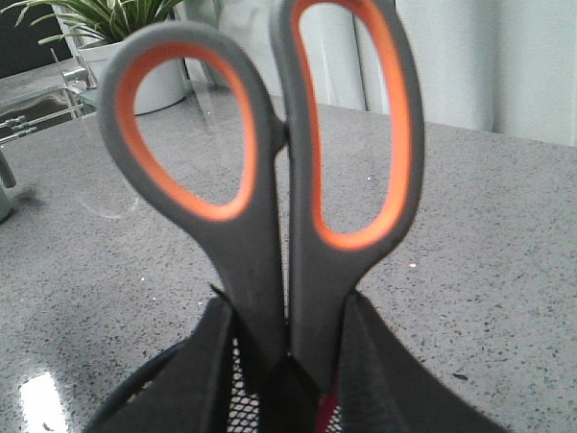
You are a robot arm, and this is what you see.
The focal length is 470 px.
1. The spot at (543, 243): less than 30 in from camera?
Yep
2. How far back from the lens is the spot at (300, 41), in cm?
Approximately 9.5 cm
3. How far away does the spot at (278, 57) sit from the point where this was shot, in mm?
Approximately 95 mm
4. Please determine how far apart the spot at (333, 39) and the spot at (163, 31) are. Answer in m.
Approximately 0.577 m
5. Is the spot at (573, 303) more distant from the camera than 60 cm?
Nope
